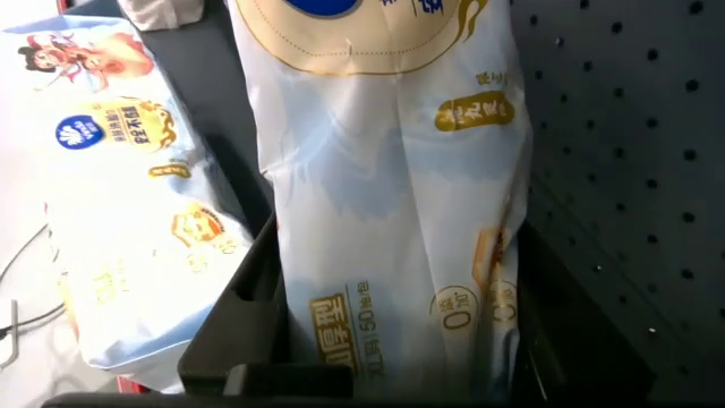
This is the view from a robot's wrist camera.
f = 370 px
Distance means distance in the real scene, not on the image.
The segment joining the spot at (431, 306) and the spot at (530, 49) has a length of 28 centimetres.
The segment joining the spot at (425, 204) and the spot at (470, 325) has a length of 3 centimetres.
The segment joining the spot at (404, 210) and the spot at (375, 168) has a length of 1 centimetre.
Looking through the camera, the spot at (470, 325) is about 8 centimetres away.
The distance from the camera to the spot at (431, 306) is 8 centimetres.
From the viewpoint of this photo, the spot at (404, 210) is 8 centimetres away.
